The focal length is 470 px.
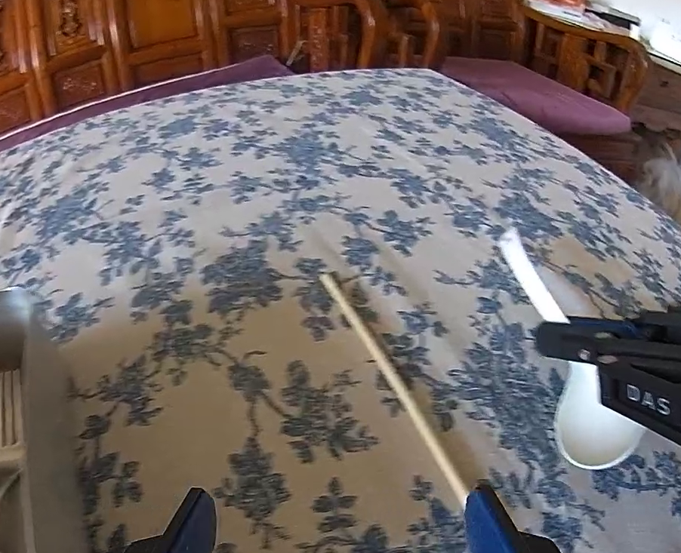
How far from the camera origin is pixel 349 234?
32.3 centimetres

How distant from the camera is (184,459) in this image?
18.7 cm

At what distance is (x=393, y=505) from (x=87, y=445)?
0.148 m

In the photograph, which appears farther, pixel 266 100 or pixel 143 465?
pixel 266 100

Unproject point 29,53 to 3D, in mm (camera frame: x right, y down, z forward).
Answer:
(-804, -648, 931)

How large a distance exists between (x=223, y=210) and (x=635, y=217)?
372 mm

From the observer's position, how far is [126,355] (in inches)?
9.22

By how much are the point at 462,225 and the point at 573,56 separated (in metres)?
1.247

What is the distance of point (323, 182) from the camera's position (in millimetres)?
383

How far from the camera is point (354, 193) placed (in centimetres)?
36.9

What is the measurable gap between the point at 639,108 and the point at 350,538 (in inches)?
61.55

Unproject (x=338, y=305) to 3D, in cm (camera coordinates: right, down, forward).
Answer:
(-0.1, 1.6, 26.6)

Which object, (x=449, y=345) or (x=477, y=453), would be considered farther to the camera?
(x=449, y=345)

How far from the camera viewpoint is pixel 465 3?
130.5cm

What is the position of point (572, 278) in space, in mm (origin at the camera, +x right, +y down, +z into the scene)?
(162, -5, 298)

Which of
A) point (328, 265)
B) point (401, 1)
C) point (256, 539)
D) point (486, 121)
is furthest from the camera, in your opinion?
point (401, 1)

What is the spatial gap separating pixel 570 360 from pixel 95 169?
45.5cm

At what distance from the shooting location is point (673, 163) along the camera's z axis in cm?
139.2

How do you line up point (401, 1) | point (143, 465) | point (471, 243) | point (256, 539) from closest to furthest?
1. point (256, 539)
2. point (143, 465)
3. point (471, 243)
4. point (401, 1)

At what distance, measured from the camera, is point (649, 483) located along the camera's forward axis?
0.580 feet

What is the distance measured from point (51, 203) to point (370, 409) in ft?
1.183

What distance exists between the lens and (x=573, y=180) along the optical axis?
0.429 metres

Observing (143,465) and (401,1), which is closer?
(143,465)
